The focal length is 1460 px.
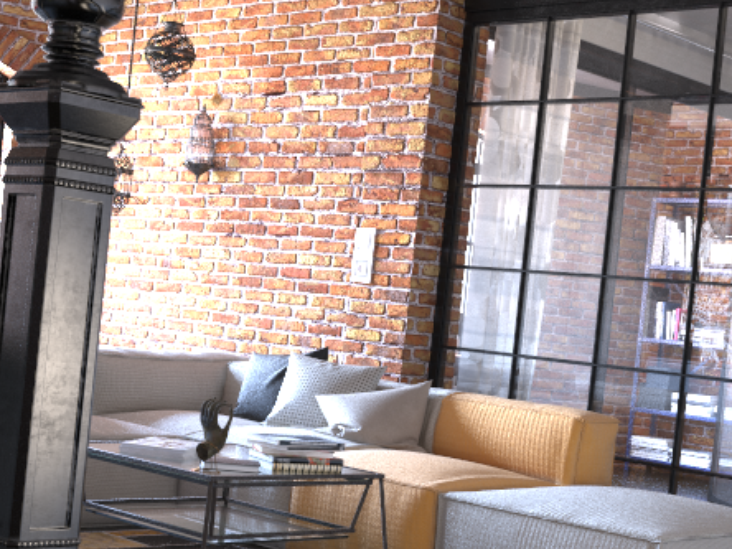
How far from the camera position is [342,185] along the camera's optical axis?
702 centimetres

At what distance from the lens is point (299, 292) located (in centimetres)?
715

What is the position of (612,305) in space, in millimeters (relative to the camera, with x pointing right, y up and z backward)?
(1033, -133, -6146)

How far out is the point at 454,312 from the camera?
6.73 meters

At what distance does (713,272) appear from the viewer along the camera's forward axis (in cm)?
584

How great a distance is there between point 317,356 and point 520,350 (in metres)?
0.90

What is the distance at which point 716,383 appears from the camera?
578 cm

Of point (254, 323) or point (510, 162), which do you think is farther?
point (254, 323)

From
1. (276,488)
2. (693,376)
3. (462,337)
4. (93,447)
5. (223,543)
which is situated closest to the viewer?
(223,543)

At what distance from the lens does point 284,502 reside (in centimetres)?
545

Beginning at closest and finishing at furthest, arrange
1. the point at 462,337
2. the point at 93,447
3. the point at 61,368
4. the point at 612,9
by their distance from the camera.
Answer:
the point at 61,368 → the point at 93,447 → the point at 612,9 → the point at 462,337

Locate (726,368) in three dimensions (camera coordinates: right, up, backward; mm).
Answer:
(1416, -371, -5762)

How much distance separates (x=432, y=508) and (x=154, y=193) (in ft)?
11.6

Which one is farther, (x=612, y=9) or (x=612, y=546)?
(x=612, y=9)

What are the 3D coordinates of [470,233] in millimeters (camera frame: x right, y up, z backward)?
(478, 187, -6707)

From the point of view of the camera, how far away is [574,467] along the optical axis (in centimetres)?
557

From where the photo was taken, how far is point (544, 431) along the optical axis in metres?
5.63

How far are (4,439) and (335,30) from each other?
4825mm

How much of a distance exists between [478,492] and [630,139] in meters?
1.89

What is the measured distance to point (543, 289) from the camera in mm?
6398

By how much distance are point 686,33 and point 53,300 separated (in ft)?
13.3

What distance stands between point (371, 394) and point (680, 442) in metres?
1.26

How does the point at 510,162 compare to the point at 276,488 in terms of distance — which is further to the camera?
the point at 510,162
